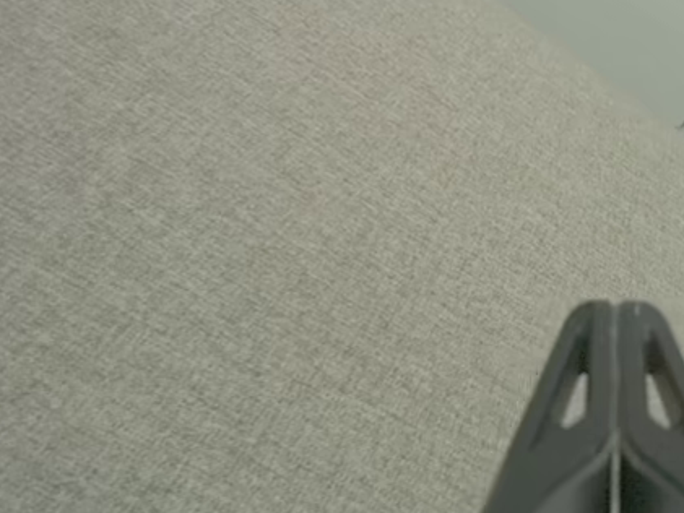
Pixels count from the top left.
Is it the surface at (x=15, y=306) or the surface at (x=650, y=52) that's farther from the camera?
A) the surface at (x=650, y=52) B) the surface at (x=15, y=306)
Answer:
A
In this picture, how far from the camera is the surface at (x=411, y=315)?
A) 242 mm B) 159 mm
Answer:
A
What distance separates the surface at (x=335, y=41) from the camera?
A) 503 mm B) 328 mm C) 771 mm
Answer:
B
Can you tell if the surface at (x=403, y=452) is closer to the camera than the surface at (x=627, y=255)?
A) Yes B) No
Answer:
A
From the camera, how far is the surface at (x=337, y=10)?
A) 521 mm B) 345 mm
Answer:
B
